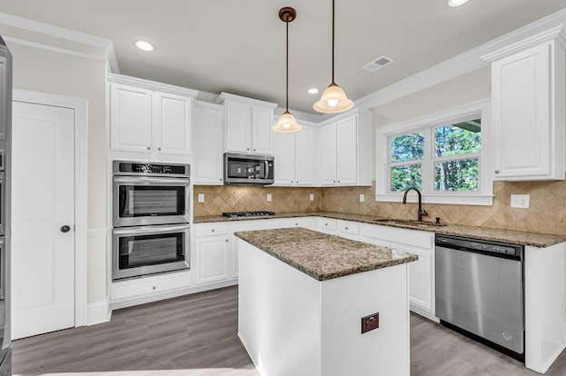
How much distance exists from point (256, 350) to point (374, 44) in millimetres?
2906

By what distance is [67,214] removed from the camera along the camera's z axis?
248 centimetres

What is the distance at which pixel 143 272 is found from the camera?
299 centimetres

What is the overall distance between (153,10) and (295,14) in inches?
45.0

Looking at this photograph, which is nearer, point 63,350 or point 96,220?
point 63,350

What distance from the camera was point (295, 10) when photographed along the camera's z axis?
216cm

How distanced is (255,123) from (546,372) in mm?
3776

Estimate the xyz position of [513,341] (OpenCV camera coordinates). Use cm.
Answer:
(173, 115, 200)

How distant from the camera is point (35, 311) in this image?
237 cm

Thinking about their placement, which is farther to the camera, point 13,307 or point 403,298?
point 13,307

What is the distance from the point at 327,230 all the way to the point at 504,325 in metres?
2.28

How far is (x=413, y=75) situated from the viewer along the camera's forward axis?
331 cm

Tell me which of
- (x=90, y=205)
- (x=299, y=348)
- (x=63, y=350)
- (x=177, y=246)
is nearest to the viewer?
(x=299, y=348)

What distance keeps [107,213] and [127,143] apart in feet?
2.56

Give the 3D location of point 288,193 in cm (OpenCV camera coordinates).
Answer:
(10, 11, 478)

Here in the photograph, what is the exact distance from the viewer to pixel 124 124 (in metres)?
2.91

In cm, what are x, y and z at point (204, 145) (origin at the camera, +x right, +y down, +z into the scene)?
(-105, -57, 363)

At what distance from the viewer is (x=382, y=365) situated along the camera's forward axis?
1.38m

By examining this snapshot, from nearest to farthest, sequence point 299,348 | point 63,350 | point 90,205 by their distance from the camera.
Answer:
point 299,348 → point 63,350 → point 90,205

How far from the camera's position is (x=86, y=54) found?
2.55 metres

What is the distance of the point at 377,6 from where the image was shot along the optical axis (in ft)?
6.98

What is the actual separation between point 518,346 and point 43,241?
13.0 feet

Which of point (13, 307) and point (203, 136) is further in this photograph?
point (203, 136)
